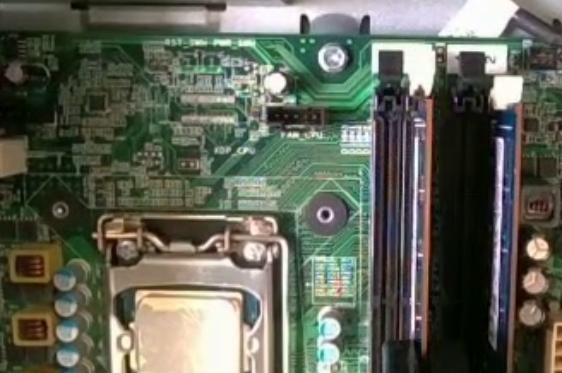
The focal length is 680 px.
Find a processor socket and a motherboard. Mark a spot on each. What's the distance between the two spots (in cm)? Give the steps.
Processor socket: pixel (189, 332), depth ≈ 18.9 cm
Motherboard: pixel (113, 243), depth ≈ 18.9 cm
Difference across the image ≈ 3.3 cm
Depth difference = 18.9 - 18.9 = 0.0 cm
Distance = √(difference across the image² + depth difference²) = √(3.3² + 0.0²) = 3.3 cm
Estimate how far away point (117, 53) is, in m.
0.18
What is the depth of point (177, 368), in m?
0.19
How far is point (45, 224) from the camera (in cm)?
19.0
